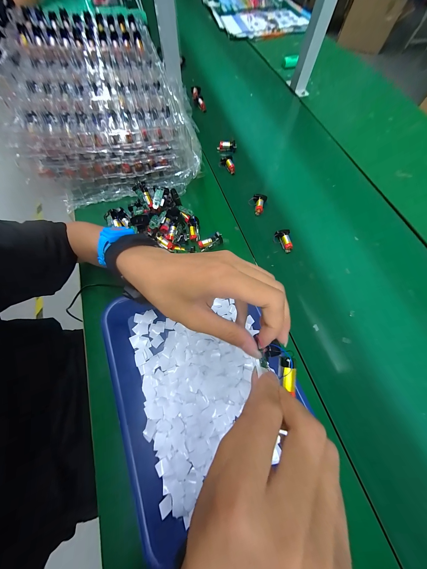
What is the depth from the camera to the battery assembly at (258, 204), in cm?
46.4
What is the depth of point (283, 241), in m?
0.410
